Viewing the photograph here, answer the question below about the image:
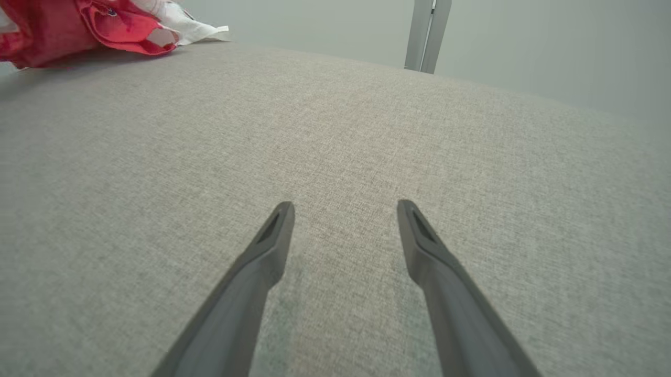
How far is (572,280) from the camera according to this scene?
0.378ft

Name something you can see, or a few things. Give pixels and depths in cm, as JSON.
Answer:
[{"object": "garment", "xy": [79, 26], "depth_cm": 28.0}]

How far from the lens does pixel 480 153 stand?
0.587ft

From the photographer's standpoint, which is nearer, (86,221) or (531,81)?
(86,221)

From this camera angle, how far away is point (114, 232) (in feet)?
0.448

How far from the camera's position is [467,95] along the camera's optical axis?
253mm

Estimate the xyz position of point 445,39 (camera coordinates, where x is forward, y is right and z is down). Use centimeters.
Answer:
(55.7, 24.2, -32.2)

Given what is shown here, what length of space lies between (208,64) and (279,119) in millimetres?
167

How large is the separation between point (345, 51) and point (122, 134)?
585mm

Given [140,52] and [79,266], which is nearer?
[79,266]

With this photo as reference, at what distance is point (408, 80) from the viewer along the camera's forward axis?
27.5cm

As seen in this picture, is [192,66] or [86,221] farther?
[192,66]

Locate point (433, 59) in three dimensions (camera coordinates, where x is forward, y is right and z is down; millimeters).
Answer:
(591, 228, -294)

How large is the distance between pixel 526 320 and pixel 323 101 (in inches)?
7.96

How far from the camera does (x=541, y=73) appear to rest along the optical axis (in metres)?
0.513

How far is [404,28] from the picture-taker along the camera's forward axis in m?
0.570

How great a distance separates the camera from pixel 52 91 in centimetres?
26.6

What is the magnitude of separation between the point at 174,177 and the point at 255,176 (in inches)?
2.05
